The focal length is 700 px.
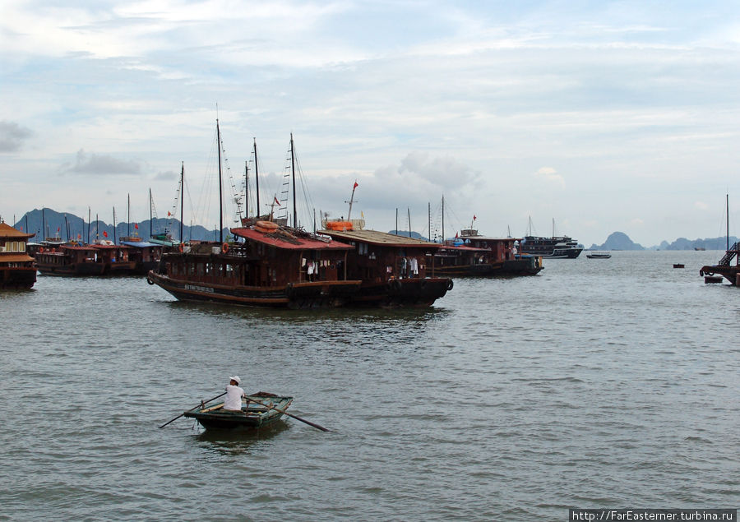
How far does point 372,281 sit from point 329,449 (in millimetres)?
29419

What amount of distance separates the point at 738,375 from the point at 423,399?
12318 millimetres

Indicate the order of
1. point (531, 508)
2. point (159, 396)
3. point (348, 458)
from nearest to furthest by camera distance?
point (531, 508)
point (348, 458)
point (159, 396)

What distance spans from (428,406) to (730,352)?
56.7ft

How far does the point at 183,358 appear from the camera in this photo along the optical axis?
28047mm

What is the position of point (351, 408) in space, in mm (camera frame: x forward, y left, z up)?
(19906, 525, -4203)

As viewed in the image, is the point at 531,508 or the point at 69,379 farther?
the point at 69,379

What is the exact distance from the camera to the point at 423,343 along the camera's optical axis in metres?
32.3

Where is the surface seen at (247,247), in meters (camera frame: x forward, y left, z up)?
(46.59, 8.12, 0.93)

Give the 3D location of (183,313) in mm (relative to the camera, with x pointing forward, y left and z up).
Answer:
(44594, 11849, -3348)

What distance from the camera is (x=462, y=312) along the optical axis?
46812mm

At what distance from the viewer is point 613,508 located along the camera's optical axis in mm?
13391

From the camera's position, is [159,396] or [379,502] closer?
[379,502]

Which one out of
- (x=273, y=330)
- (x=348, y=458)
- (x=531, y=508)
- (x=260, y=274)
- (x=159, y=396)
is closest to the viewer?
(x=531, y=508)

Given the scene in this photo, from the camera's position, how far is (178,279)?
52.8 m

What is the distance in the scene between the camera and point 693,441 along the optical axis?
17.2 m

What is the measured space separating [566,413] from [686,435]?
319cm

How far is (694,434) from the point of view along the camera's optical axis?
58.1ft

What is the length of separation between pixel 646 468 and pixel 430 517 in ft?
17.7

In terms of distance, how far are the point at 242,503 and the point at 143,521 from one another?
72.5 inches

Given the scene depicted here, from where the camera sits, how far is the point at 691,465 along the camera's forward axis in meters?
15.6

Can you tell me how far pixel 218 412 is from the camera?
17250mm

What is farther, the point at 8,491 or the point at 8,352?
the point at 8,352
